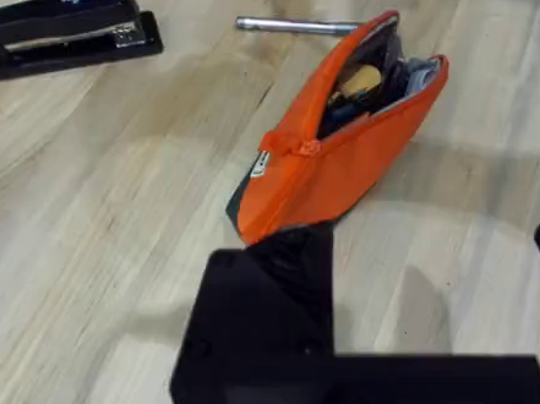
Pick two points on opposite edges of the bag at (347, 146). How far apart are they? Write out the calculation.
Physical span ≈ 9.4 cm
Edge pixels: (292, 104), (383, 174)
Span in the image = √((383 - 292)² + (174 - 104)²) = 115 px
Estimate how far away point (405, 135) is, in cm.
36.1
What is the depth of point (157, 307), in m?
0.350
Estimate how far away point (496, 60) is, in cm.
48.4
